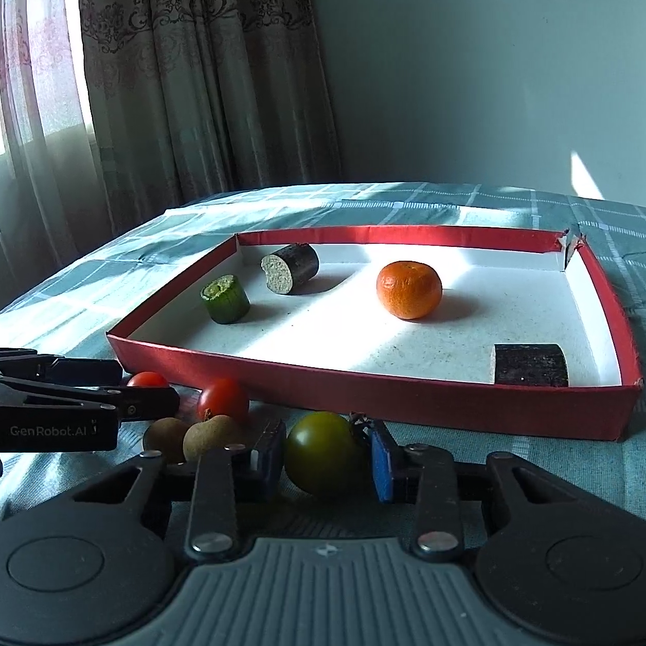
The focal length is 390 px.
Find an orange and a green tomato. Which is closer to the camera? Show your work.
Orange: pixel (408, 288), depth: about 23.7 cm
Green tomato: pixel (325, 462), depth: about 12.3 cm
Compare the depths: 12.3 < 23.7
Closer to the camera: green tomato
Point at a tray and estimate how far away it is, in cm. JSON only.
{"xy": [325, 346], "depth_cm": 24.3}
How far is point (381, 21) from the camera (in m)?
0.915
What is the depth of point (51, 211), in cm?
74.0
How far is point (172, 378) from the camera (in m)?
0.226
